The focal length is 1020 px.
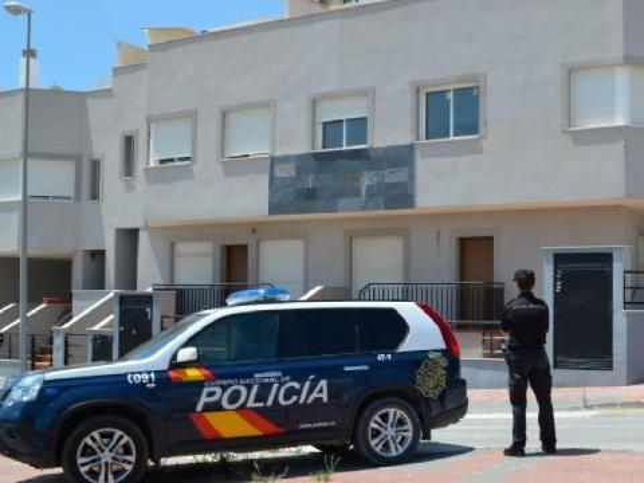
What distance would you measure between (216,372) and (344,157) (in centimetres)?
1584

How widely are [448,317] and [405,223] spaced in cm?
271

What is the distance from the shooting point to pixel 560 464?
9408mm

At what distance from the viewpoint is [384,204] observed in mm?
24693

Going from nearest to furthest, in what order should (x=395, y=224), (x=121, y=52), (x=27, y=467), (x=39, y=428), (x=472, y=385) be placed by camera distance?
(x=39, y=428) → (x=27, y=467) → (x=472, y=385) → (x=395, y=224) → (x=121, y=52)

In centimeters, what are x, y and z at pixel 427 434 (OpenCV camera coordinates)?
(110, 202, 1071)

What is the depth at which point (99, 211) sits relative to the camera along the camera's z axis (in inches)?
1271

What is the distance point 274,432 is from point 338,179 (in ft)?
51.7

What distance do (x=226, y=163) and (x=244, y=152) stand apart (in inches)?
23.1

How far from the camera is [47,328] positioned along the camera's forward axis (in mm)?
32103

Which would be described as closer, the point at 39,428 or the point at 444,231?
the point at 39,428

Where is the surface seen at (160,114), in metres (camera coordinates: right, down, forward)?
(-4.58, -3.59, 29.25)

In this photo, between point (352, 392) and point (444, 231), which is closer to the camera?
point (352, 392)

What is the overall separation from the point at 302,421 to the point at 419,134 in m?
15.1

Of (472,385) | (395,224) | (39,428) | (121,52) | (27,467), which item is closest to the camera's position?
(39,428)

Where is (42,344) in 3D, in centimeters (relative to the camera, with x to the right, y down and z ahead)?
(-846, 311, 3138)

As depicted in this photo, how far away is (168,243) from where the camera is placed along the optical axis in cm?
2990

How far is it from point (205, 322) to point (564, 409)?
9.44 metres

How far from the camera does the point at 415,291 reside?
978 inches

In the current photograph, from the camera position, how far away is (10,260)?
35.8 meters

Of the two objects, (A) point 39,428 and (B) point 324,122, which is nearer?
(A) point 39,428

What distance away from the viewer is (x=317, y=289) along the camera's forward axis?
25.3 m

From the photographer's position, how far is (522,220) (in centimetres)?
2376
